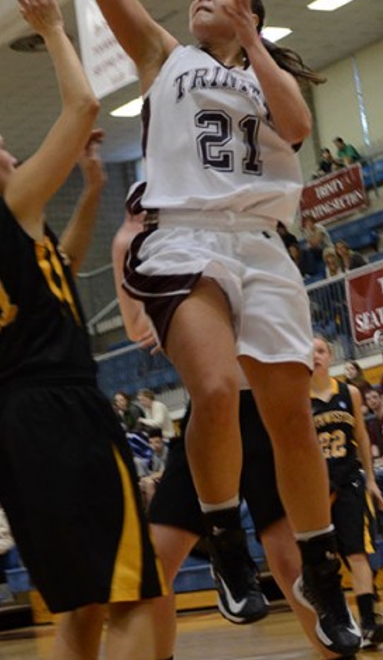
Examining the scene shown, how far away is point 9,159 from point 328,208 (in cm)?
1737

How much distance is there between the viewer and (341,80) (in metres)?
23.2

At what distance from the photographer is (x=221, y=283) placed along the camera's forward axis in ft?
10.4

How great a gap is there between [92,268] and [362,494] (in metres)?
19.4

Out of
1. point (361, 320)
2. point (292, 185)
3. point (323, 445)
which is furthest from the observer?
point (361, 320)

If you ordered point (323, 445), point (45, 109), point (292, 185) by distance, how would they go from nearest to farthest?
point (292, 185) → point (323, 445) → point (45, 109)

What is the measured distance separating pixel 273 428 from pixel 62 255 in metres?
0.62

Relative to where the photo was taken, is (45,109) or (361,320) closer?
(361,320)

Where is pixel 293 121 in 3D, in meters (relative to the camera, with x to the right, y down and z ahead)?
(0.23, -0.48, 3.29)

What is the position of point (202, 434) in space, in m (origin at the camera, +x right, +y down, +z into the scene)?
(0.02, 0.23, 3.18)

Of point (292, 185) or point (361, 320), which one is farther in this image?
point (361, 320)

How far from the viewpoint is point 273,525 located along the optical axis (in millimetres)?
3948

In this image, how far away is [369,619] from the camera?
20.9 feet

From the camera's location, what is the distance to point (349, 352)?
1488cm

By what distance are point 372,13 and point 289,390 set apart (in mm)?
18636

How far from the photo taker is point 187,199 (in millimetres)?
3234

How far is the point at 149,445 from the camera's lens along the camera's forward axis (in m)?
14.6

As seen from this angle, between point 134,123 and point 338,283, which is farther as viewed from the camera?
point 134,123

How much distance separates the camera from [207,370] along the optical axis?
3096 millimetres

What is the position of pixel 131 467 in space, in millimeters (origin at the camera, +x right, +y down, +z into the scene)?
(-122, 282, 2946)

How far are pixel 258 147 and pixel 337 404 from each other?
12.4 feet

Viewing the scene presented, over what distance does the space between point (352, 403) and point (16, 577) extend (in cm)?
892

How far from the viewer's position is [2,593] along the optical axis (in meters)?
15.5
